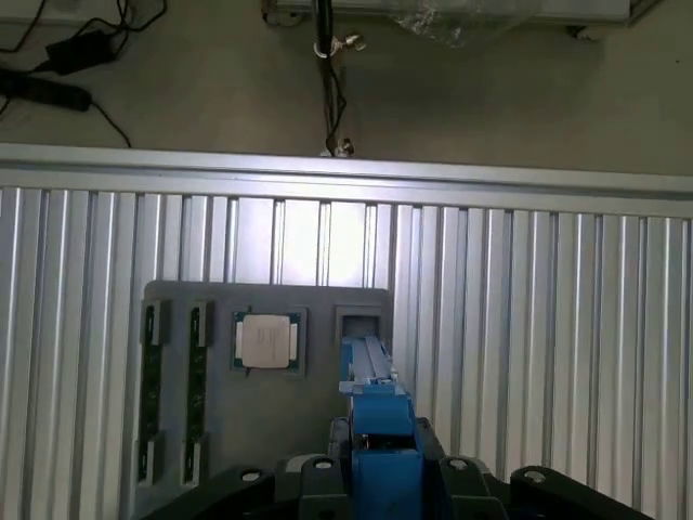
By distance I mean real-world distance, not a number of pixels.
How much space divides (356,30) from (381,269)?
3.585ft

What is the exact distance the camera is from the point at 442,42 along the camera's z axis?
122.4cm

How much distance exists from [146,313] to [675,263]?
1.465ft

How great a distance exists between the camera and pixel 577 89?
4.058ft

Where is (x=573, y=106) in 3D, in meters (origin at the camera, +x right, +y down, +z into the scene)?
(0.664, -0.462, 1.232)

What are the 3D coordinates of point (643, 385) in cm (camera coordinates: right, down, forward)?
(25.8, 10.4, 36.5)

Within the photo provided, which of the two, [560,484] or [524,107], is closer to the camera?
[560,484]

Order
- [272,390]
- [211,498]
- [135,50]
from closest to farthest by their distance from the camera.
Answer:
[211,498], [272,390], [135,50]

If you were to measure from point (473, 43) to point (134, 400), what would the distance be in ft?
4.20

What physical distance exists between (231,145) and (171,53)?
31.4cm

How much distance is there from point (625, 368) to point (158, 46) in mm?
1327

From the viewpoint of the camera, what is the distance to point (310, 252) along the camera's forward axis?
361 millimetres

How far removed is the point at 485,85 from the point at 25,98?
1.29 m

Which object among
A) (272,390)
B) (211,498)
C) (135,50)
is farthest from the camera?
(135,50)

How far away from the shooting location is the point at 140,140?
3.848ft

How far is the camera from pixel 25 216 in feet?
1.17

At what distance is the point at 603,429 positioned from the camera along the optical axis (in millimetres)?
362

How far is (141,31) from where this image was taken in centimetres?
118.6

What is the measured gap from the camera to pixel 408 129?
3.945 feet

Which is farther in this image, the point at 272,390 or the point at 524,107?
the point at 524,107

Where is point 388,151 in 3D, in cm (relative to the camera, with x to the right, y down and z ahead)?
(11.9, -31.9, 119.5)

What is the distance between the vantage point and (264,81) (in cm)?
119.3

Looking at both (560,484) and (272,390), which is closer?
(560,484)
